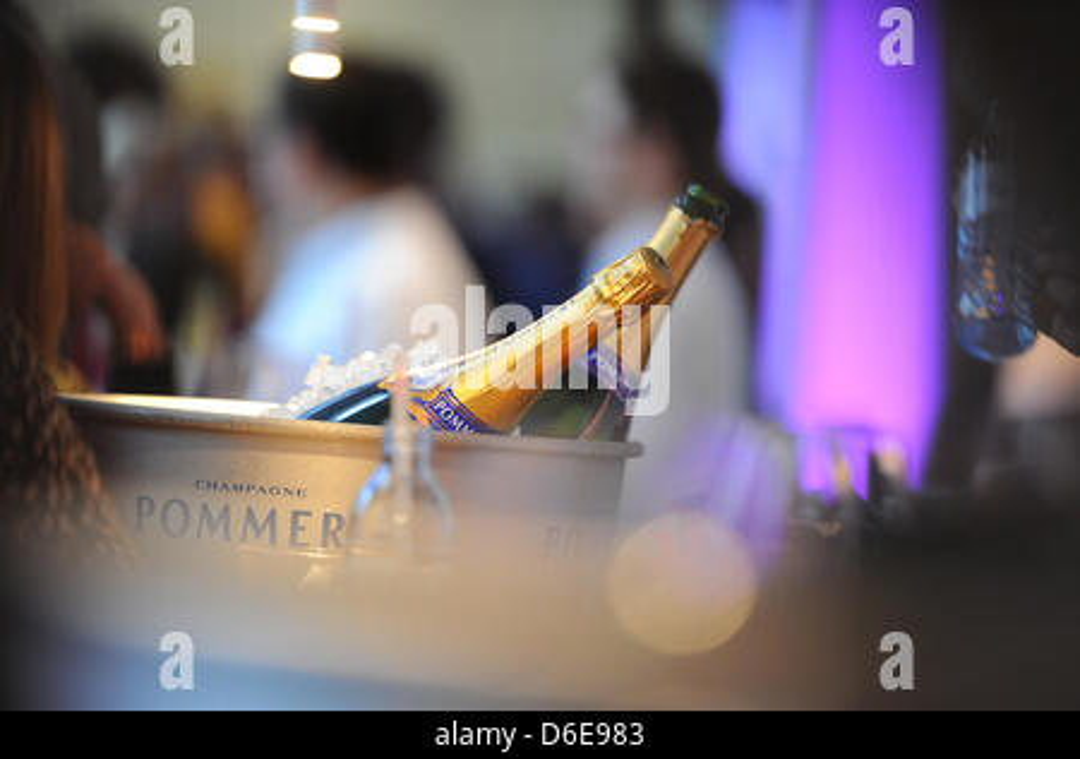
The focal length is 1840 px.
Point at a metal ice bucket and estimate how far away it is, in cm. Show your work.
Pixel: (325, 474)
Edges: (99, 459), (618, 503)
Span in the image = sqrt((618 - 99)^2 + (503 - 459)^2) = 521 px
Physical span ≈ 25.1 cm
Depth = focal length * physical span / span in the image = 1840 * 25.1 / 521 = 88.6 cm
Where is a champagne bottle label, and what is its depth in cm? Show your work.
Pixel: (445, 414)
Edges: (411, 399), (495, 431)
Span in the image = sqrt((495 - 411)^2 + (431 - 399)^2) = 90 px
Physical span ≈ 4.5 cm
Depth = focal length * physical span / span in the image = 1840 * 4.5 / 90 = 92.0 cm
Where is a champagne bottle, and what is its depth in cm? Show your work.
Pixel: (514, 359)
Edges: (303, 416), (668, 282)
Span in the image = sqrt((668 - 303)^2 + (416 - 282)^2) = 389 px
Physical span ≈ 19.5 cm
Depth = focal length * physical span / span in the image = 1840 * 19.5 / 389 = 92.2 cm
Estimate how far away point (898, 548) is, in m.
1.027
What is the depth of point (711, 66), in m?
1.033
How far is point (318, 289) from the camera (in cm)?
107.2
